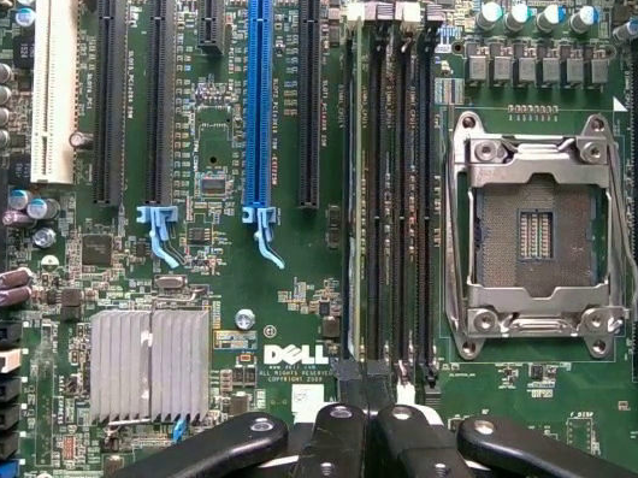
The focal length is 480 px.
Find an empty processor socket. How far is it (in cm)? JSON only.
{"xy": [537, 226], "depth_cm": 20.0}
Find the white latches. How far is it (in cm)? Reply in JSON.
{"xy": [408, 16], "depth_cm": 18.4}
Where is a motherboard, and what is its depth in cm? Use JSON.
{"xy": [214, 159], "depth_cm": 19.8}
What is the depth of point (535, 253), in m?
0.199
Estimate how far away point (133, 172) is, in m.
0.197
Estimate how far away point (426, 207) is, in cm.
19.9
